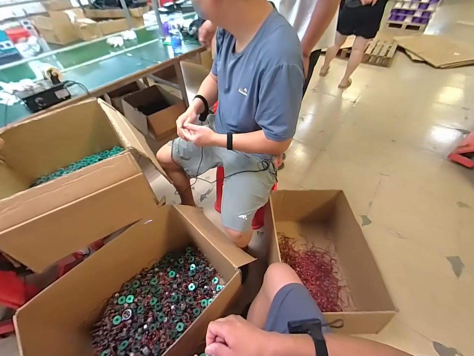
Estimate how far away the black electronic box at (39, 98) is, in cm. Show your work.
Edges: (21, 100), (64, 82)
True size ≈ 22.7 cm
Size in pixels = √((64 - 21)² + (100 - 82)²) = 47 px
Focal length ≈ 200 px
Depth = focal length × true size / size in pixels = 200 × 22.7 / 47 = 96.6 cm
